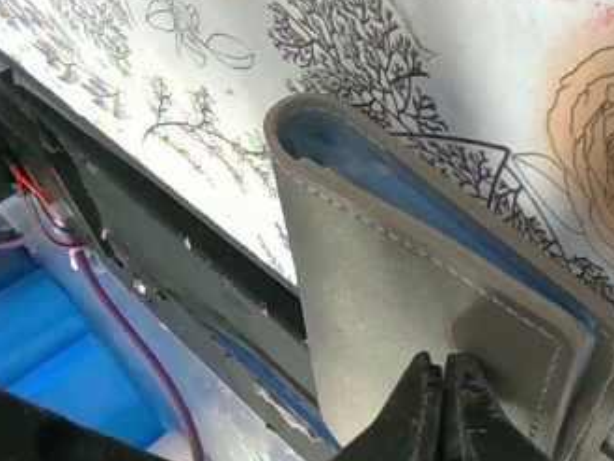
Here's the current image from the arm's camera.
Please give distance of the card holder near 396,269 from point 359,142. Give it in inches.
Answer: About 0.9 inches apart.
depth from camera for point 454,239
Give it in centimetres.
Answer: That's 13.5 centimetres.
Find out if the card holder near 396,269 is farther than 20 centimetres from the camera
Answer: No
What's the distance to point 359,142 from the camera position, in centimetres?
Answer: About 14.7 centimetres.
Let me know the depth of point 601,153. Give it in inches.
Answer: 4.1 inches or so.
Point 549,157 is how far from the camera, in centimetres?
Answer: Looks like 11.3 centimetres.
